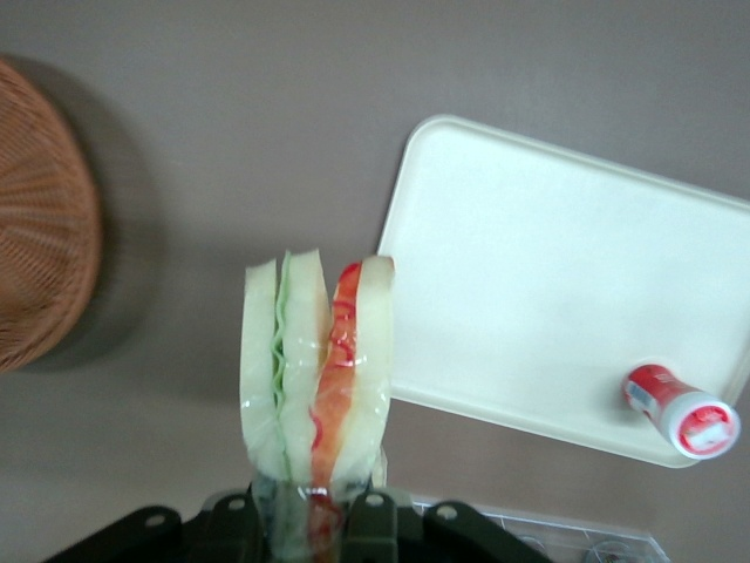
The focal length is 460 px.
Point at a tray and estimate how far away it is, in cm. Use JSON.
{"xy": [551, 283], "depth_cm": 42.3}
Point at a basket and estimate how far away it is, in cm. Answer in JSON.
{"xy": [41, 223], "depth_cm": 40.6}
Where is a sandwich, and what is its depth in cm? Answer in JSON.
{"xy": [315, 375], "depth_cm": 13.3}
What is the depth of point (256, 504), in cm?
11.5
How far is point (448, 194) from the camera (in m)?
0.407
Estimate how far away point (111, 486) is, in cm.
48.4
